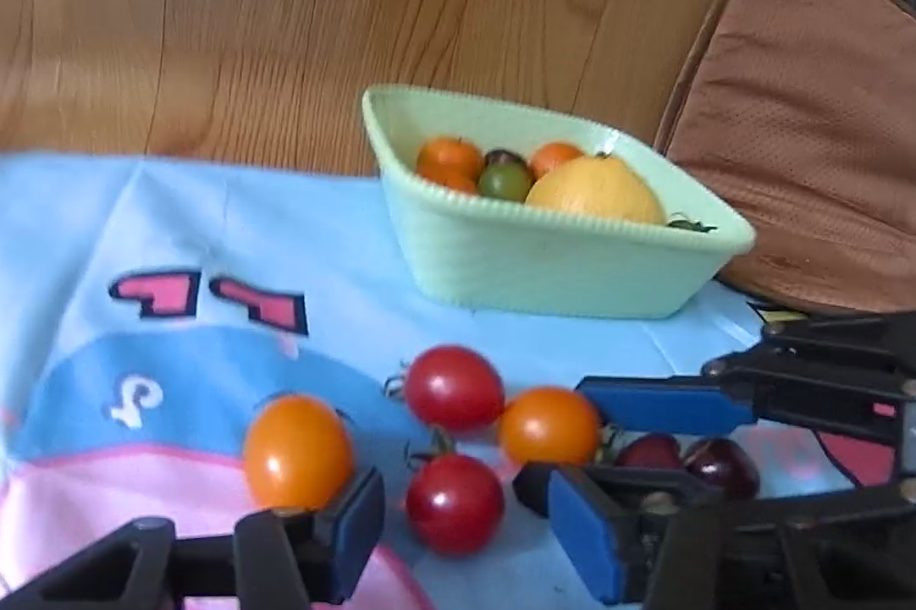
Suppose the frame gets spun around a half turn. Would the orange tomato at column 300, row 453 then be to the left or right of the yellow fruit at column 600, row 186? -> right
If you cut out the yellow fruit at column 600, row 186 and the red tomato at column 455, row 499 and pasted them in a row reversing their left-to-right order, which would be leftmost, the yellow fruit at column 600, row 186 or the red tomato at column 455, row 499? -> the yellow fruit
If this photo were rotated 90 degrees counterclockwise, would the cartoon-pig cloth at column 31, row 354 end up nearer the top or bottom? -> bottom
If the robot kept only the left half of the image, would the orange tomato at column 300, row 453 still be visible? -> yes
